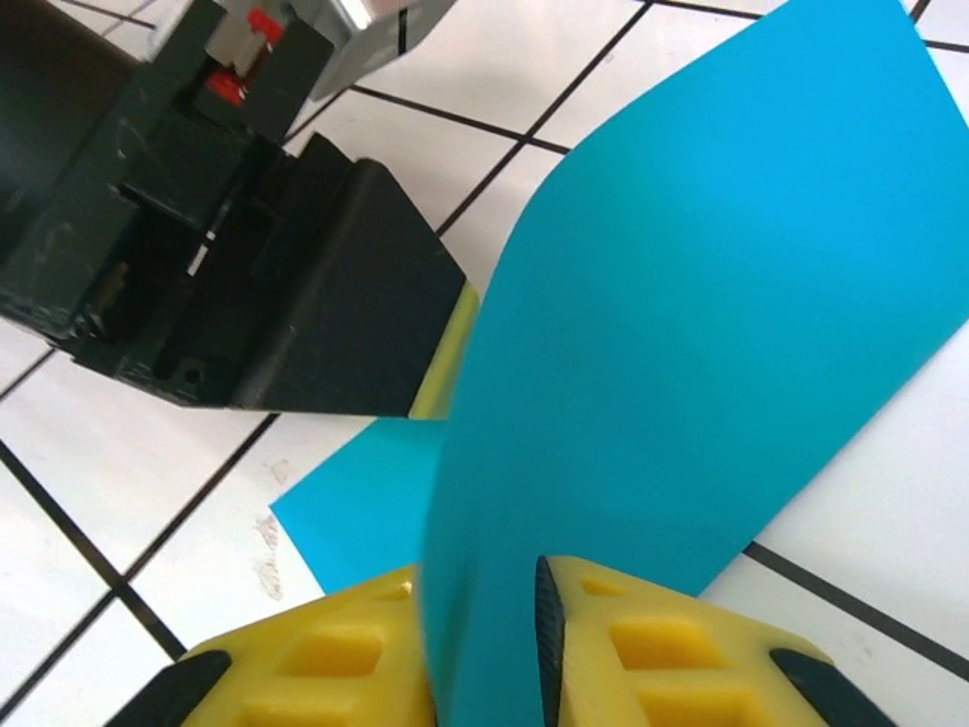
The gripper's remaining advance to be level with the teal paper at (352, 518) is 2.3 inches.
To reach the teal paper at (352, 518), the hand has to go left.
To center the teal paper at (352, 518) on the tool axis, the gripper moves 1.5 inches to the left and 1.4 inches down.
